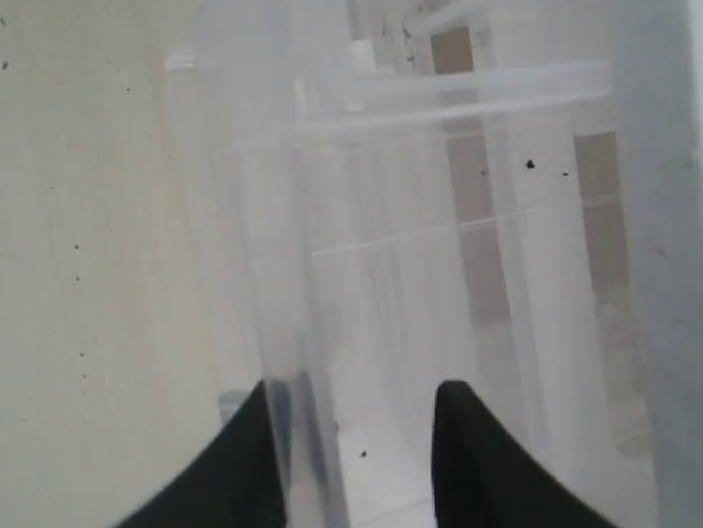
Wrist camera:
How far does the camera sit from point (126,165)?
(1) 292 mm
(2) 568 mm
1
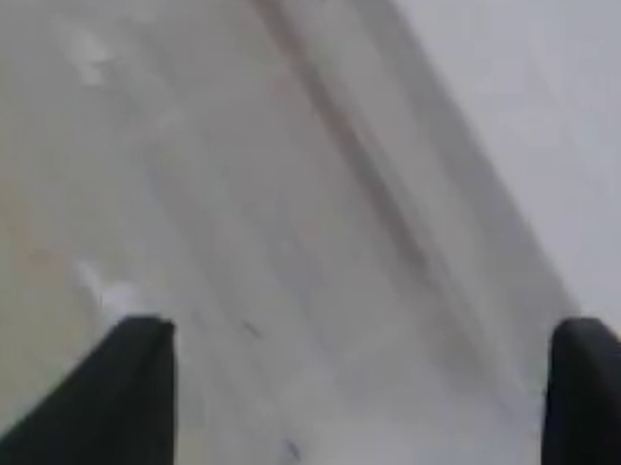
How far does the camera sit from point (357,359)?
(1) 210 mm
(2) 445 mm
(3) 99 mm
2
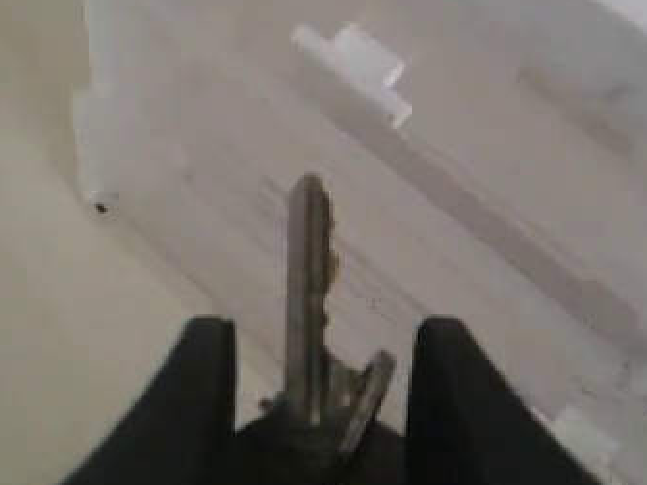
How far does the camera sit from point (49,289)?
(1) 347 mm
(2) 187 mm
1
